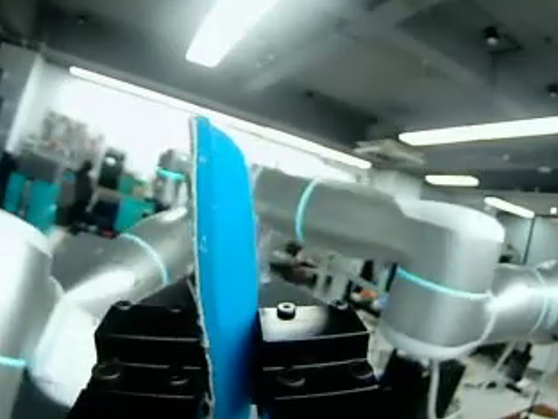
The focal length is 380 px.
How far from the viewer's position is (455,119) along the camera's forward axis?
202.39 inches

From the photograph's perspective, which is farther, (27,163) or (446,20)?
(446,20)

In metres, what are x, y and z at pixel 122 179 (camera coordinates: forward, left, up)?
(5.836, 2.559, 0.430)

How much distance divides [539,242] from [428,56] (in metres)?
5.575

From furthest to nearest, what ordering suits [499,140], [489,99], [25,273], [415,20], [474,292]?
[499,140] > [489,99] > [415,20] > [474,292] > [25,273]

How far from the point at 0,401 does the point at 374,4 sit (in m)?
3.179

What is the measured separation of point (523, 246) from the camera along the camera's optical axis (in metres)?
6.816

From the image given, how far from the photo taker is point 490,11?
8.946 ft

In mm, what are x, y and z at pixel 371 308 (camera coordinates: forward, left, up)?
(2476, -629, -689)

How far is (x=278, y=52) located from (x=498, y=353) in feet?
15.663

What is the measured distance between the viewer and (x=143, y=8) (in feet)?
13.709

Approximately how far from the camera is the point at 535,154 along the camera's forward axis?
5.037 meters

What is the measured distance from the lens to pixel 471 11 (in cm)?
283.6

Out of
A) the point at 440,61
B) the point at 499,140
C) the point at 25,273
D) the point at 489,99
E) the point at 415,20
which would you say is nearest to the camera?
the point at 25,273

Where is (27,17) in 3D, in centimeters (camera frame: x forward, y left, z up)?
(427.5, 383.8, 281.1)

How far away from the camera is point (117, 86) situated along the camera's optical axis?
5.556 m

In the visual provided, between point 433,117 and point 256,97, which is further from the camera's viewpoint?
point 256,97

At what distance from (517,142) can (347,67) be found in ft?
9.519

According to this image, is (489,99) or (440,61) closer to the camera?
(440,61)

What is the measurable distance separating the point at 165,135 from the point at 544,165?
248.97 inches

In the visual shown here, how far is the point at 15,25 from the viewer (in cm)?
410.8

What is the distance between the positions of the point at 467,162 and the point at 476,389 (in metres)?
4.399

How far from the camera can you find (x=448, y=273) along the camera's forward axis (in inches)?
15.50
